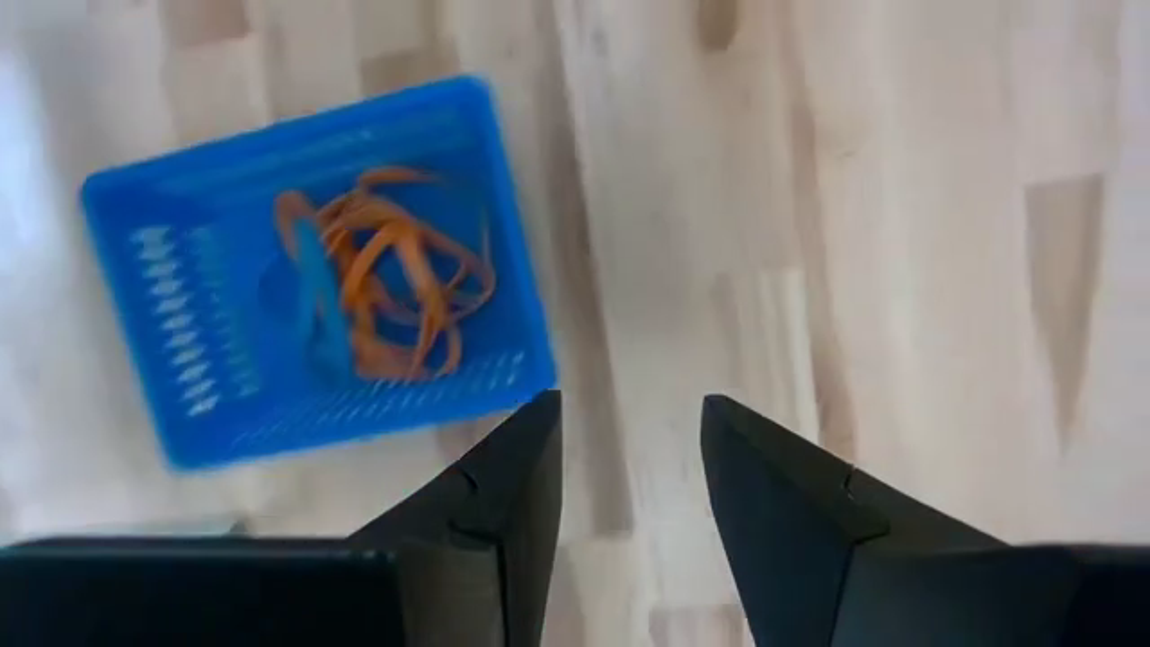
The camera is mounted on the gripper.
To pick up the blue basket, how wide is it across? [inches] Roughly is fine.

about 6 inches

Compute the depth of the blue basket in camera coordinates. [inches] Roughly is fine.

about 10 inches

